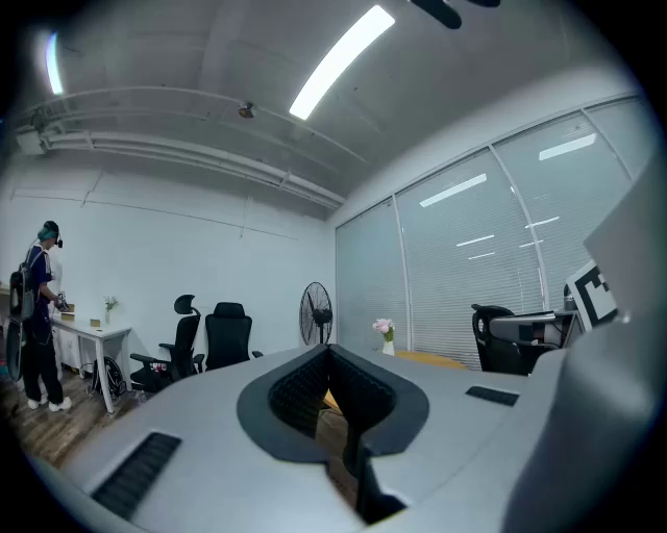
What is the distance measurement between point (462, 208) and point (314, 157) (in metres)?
2.154

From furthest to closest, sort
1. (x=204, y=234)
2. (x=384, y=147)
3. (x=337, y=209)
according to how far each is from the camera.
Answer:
(x=337, y=209) → (x=384, y=147) → (x=204, y=234)

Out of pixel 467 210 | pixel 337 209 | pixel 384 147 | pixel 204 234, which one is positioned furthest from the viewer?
pixel 337 209

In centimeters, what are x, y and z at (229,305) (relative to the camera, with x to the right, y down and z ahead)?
(-121.0, 46.8, 164.4)

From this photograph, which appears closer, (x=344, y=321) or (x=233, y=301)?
(x=233, y=301)

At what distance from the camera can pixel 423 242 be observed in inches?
54.88

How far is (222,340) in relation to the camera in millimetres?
1463

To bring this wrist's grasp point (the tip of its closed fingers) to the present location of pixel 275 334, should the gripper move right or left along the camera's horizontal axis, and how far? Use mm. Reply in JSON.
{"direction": "left", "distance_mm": 770}

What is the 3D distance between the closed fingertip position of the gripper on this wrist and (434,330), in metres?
1.493

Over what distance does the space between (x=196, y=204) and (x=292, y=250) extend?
153.2 cm

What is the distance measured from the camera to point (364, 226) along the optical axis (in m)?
2.095

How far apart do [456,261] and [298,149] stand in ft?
8.424

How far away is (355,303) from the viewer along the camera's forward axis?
6.623ft

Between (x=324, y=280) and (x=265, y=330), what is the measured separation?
1187mm

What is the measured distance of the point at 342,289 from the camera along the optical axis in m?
2.264

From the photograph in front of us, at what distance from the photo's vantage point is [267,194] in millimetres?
2334

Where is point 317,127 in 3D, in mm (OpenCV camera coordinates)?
(-231, -2143, 1962)

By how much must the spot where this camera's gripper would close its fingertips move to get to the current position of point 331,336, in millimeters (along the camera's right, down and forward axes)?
(-14, 1003, 2117)

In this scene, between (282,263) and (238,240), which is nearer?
(238,240)

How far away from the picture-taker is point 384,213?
1841mm

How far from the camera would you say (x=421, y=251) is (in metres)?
1.404

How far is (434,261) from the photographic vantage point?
129.3 centimetres

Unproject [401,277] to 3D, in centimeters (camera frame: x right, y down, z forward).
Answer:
(71.4, 11.8, 154.2)

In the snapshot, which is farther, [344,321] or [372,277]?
[344,321]

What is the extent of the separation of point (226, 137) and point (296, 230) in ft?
6.513

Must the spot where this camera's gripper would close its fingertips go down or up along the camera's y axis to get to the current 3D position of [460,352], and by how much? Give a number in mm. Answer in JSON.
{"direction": "down", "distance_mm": 645}

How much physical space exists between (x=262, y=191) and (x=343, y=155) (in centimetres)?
159.4
